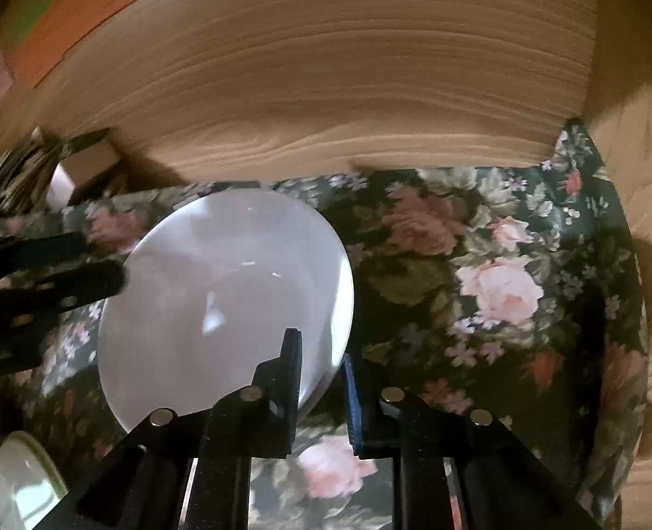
> distance from camera to the white bowl at column 227, row 306?
16.8 centimetres.
> What's the extra depth of the surface at column 426, row 160 beyond the surface at column 431, row 257?
3.3 centimetres.
> Which of these is closer to the viewer: the surface at column 453, row 190 or the floral cloth at column 489, row 296?
The floral cloth at column 489, row 296.
> camera to the surface at column 365, row 426 distance pls
6.8 centimetres.
> Where along the depth axis is the surface at column 546, row 161, counting from the camera?
16.8 centimetres.
> For this image, determine the depth of the surface at column 344, row 223.
21.4 centimetres.
> How far from the camera would you say the surface at column 506, row 72 is?
13.8 centimetres.
